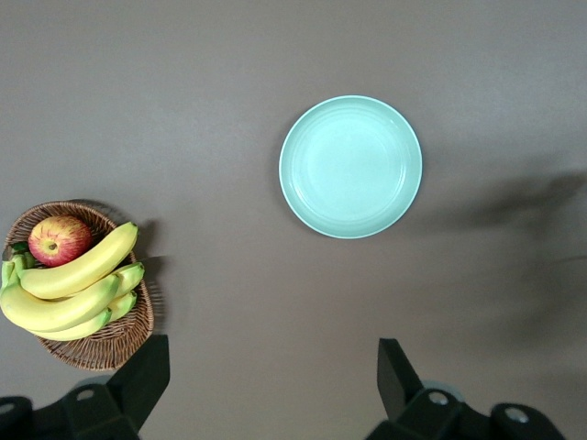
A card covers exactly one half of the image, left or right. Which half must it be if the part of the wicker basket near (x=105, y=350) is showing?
right

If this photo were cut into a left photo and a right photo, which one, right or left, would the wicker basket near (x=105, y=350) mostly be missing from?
right

